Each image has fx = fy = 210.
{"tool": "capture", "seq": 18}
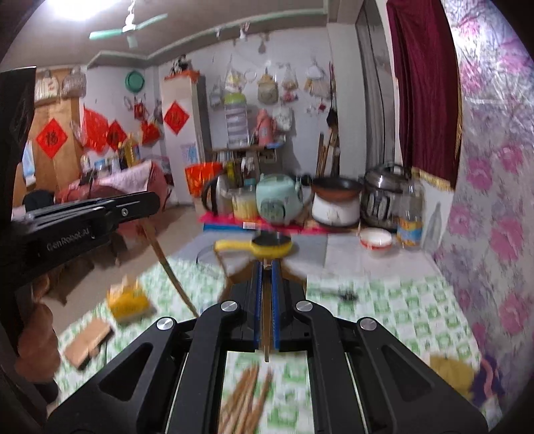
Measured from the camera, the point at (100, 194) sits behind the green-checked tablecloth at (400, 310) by 80 centimetres.
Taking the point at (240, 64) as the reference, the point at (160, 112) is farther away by 38 centimetres.
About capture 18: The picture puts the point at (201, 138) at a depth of 235 centimetres.
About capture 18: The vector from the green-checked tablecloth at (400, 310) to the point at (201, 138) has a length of 256 centimetres.
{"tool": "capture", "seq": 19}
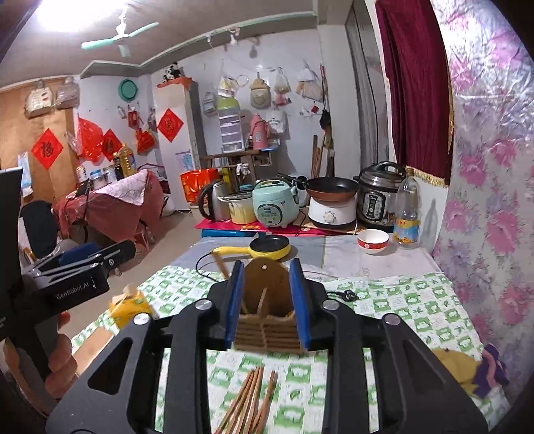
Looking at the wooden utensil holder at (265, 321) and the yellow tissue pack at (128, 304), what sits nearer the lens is the wooden utensil holder.
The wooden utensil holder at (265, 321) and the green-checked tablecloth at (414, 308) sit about 37 centimetres from each other.
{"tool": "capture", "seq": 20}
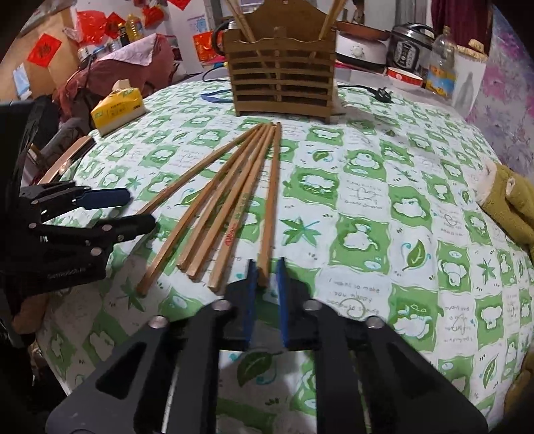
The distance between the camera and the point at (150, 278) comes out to 12 centimetres.
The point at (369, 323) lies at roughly 7 centimetres from the camera.
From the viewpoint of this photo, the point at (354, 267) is 12 centimetres away.
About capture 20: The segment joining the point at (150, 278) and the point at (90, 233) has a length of 5 centimetres.
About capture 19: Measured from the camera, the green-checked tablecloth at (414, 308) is 37 centimetres away.
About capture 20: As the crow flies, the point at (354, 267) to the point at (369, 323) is 6 centimetres.
